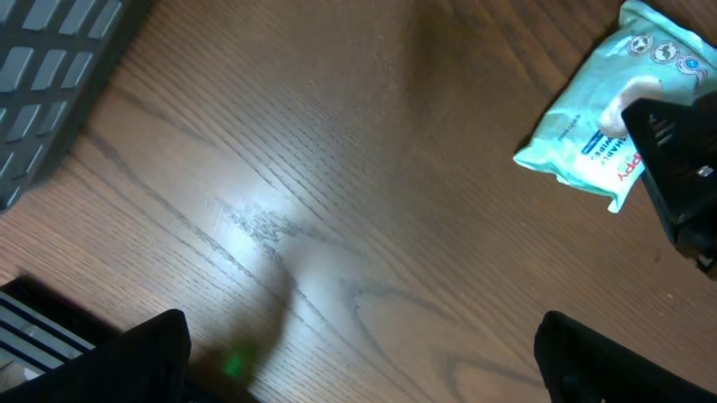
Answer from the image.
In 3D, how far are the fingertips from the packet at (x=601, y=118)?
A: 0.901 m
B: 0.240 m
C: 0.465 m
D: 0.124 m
B
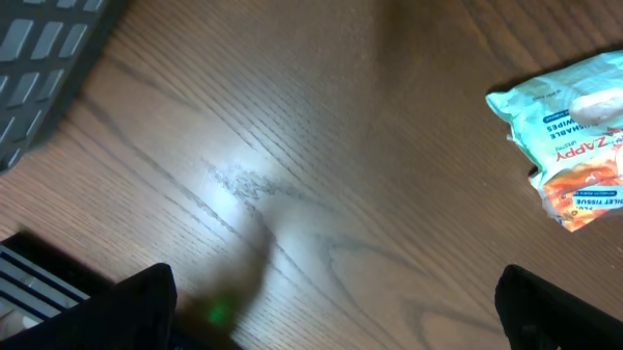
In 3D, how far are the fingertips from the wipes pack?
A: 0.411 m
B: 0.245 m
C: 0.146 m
B
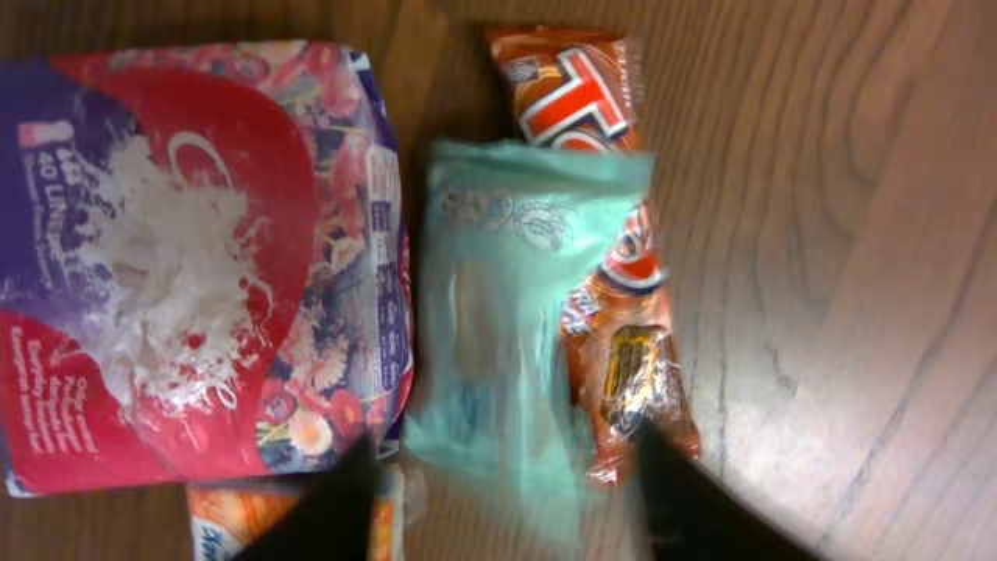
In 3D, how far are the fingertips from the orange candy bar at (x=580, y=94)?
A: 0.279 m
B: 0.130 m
B
